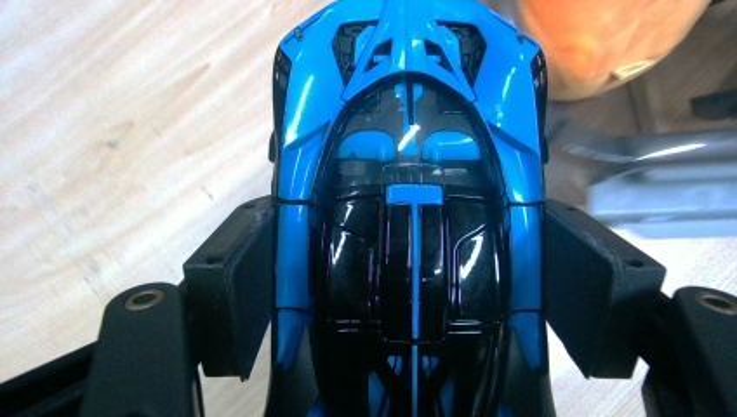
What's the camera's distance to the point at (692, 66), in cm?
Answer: 26.9cm.
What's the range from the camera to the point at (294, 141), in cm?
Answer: 8.6cm.
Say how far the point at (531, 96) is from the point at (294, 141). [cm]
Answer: 5.5cm.
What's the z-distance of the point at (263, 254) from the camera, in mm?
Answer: 80mm.
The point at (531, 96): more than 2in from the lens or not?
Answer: Yes.
